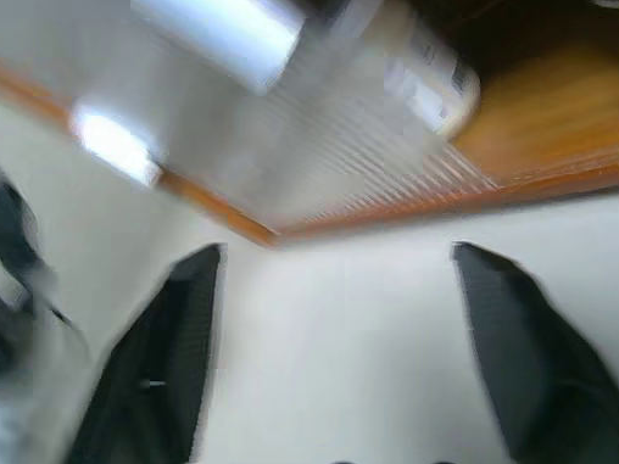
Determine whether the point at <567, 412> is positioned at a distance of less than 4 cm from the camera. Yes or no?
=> no
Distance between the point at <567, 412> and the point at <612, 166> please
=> 14.8 cm
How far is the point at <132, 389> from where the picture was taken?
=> 6.7 cm
